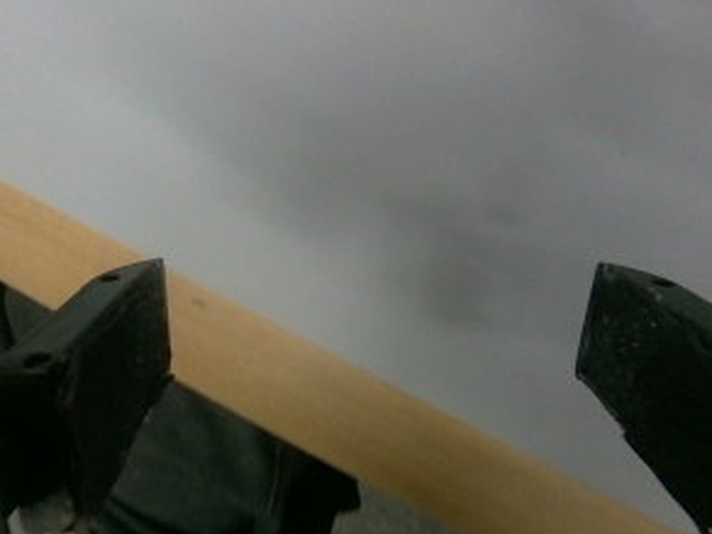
<question>The spot at pixel (x=474, y=64) is it farther from camera than the spot at pixel (x=330, y=435)? Yes or no?</question>
<answer>no</answer>
<question>In this picture, how far from the camera is the spot at pixel (x=632, y=403) in centimeters? Digits only.</question>
<answer>8.5</answer>
<question>At what distance from the camera does the spot at pixel (x=384, y=388) appear in centimeters? Digits only.</question>
<answer>17.7</answer>
<question>i need the depth for the spot at pixel (x=213, y=364)
Measure in centimeters. Digits only.</question>
<answer>18.6</answer>
<question>What's the camera depth reading for the spot at pixel (x=525, y=352) in centimeters? Digits only.</question>
<answer>15.0</answer>
<question>how about the spot at pixel (x=113, y=45), is it farther than 6.6 cm from the camera
Yes or no?</question>
<answer>yes</answer>
<question>The spot at pixel (x=474, y=64) is how far from the spot at pixel (x=632, y=403) in centimeters? Digits only.</question>
<answer>8.8</answer>
<question>distance from the spot at pixel (x=384, y=388) to the spot at pixel (x=113, y=45) in centimeters? Digits only.</question>
<answer>13.4</answer>
